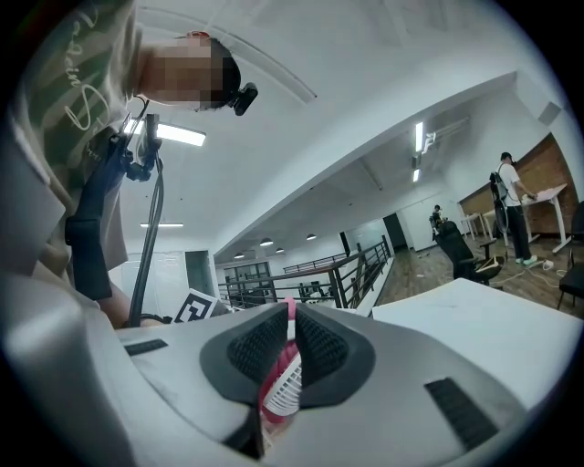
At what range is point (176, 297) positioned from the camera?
3.358 metres

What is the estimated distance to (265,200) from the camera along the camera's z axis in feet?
8.045

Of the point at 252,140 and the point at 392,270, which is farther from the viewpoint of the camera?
the point at 392,270

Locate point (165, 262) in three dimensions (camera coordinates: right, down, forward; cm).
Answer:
(-402.1, 101.9, 345.2)

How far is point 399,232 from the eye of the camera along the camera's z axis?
5.037 meters

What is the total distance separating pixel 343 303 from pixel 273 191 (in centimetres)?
200.0

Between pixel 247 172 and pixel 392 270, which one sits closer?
pixel 247 172

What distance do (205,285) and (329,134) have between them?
227.64 inches

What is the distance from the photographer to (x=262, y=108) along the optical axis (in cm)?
176.0

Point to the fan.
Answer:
[286, 384]

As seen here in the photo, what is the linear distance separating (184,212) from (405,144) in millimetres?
7229

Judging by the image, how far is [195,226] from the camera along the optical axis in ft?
14.473

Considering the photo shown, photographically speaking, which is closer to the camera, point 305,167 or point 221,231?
point 305,167

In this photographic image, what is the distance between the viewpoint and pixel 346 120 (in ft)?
4.412

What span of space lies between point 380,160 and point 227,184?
455.9 cm

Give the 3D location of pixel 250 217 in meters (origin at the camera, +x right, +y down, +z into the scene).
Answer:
(-0.848, -0.277, 2.826)

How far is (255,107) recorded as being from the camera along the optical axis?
5.649 ft

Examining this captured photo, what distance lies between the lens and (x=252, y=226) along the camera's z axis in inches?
116.57
